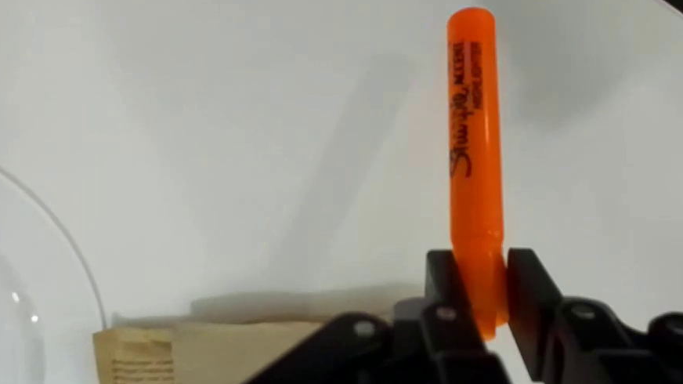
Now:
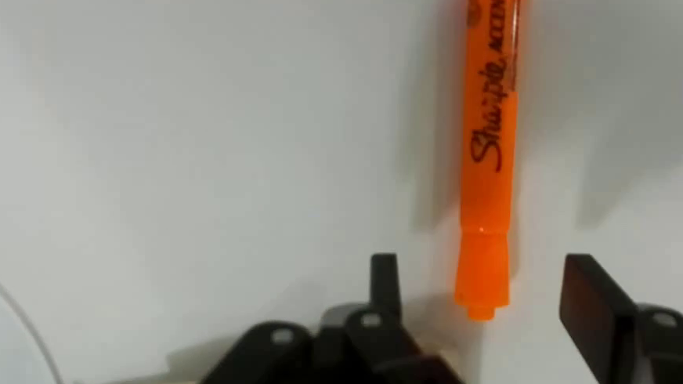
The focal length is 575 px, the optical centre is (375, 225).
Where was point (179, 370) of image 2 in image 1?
[199, 314]
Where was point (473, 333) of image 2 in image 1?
hidden
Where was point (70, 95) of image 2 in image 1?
[143, 84]
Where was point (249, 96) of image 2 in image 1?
[286, 105]
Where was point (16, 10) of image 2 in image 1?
[110, 10]
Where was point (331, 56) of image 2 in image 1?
[355, 84]
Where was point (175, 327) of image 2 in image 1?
[200, 279]
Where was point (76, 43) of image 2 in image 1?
[154, 43]
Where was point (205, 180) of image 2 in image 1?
[241, 167]
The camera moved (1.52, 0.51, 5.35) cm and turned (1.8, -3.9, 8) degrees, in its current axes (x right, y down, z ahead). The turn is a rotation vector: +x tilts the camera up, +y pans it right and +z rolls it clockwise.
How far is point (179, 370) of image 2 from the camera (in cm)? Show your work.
In image 1: (199, 314)
Lens distortion: small
With the camera's turn undone = (199, 314) rotated by (-1.8, 3.9, -8) degrees = (255, 352)
Parallax in x = 255 − 179 = 76 px
Pixels from centre = 255 − 375 = -120 px
Depth = (focal length × move right − pixels from centre × move ahead) / parallax = (575 × 1.52 − (-120) × 5.35) / 76 = (874 − (-642)) / 76 = 1516 / 76 = 19.9 cm
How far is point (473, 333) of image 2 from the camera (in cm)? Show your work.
In image 1: hidden, so can't triangulate
Depth ≈ 20.8 cm
